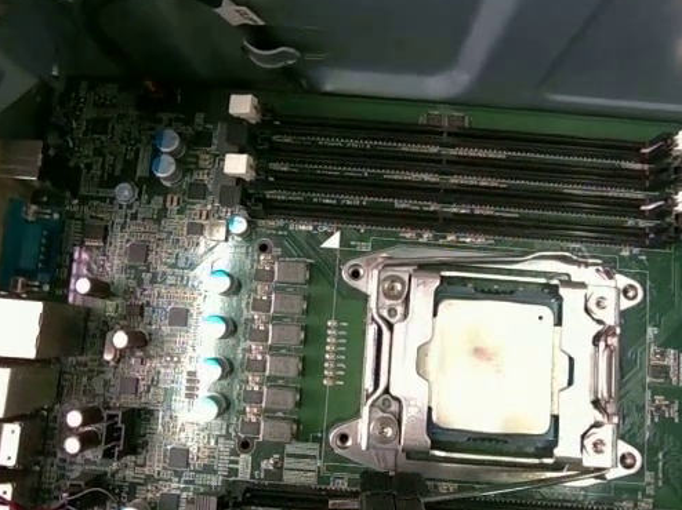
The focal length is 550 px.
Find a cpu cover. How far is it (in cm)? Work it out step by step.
Location: (423, 297)
Opposite edges: (365, 360), (617, 369)
Span in the image = sqrt((617 - 365)^2 + (369 - 360)^2) = 252 px
Actual span ≈ 8.3 cm
Distance = focal length * actual span / span in the image = 550 * 8.3 / 252 = 18.1 cm
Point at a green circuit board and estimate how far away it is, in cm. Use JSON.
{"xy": [76, 133], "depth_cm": 19.3}
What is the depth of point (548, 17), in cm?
14.3
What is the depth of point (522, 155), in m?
0.191
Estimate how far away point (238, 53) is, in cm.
17.5
